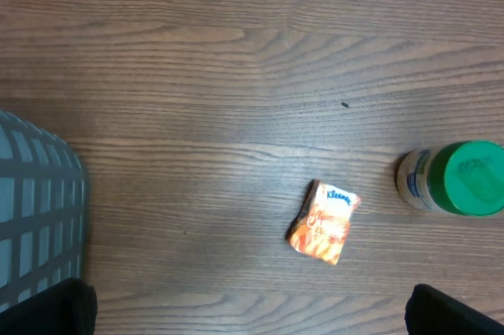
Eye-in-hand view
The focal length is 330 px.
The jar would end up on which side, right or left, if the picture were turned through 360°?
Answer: Right.
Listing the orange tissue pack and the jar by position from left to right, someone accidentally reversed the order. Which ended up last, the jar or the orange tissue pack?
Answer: The orange tissue pack.
